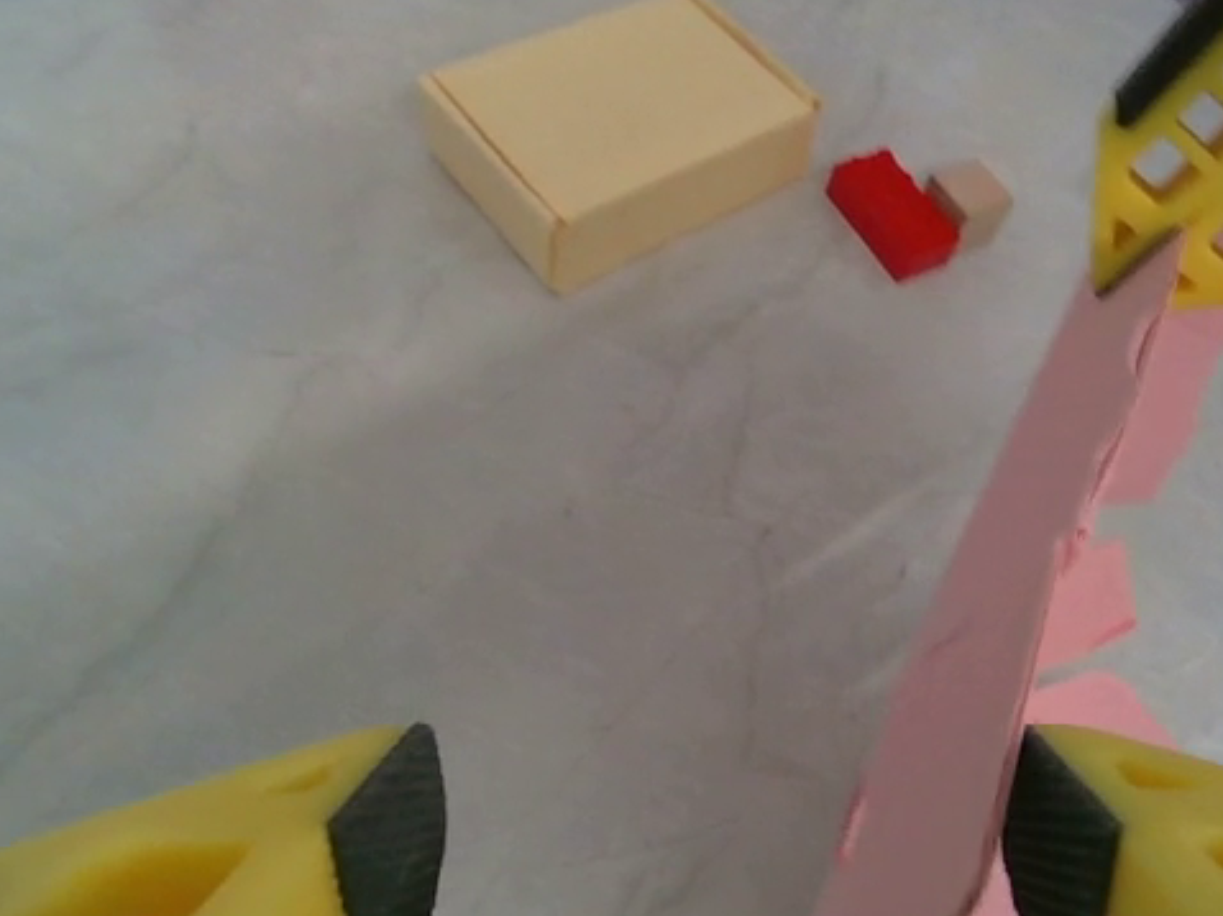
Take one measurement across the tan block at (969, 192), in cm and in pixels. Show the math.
Actual size ≈ 3.7 cm
Opposite edges: (947, 164), (996, 226)
Size in the image = √((996 − 947)² + (226 − 164)²) = 79 px
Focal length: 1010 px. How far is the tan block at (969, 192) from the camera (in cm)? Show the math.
Depth = focal length × actual size / size in the image = 1010 × 3.7 / 79 = 47.3 cm
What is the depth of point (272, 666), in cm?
32.8
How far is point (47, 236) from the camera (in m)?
0.405
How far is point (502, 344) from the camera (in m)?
0.414
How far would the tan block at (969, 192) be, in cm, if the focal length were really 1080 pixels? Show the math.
Depth = focal length × actual size / size in the image = 1080 × 3.7 / 79 = 50.6 cm
